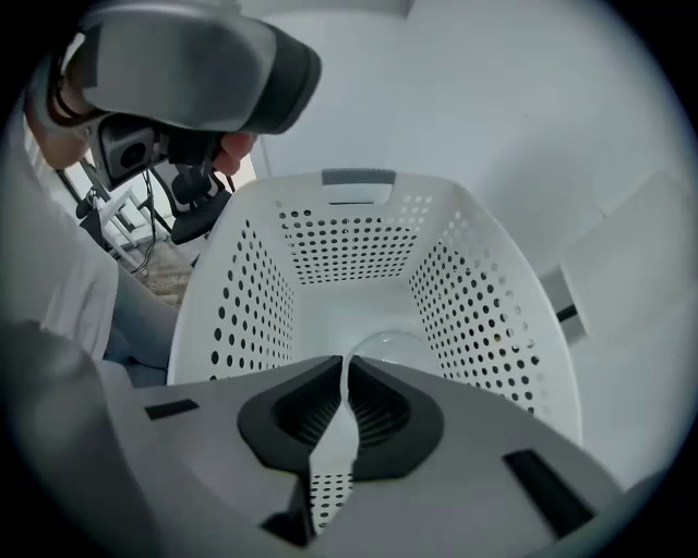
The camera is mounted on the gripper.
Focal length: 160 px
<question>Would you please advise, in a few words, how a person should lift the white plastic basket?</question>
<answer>Hold it by its handle openings.</answer>
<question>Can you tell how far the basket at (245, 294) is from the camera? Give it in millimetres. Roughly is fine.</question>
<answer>145mm.</answer>
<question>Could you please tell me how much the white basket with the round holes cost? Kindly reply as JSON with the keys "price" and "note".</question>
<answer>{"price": null, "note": "The price can't be told from the photo."}</answer>
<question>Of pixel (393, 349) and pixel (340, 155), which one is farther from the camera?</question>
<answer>Pixel (340, 155).</answer>
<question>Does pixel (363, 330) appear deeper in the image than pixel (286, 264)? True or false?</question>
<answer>True.</answer>
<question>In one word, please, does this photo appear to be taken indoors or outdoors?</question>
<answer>Indoors</answer>
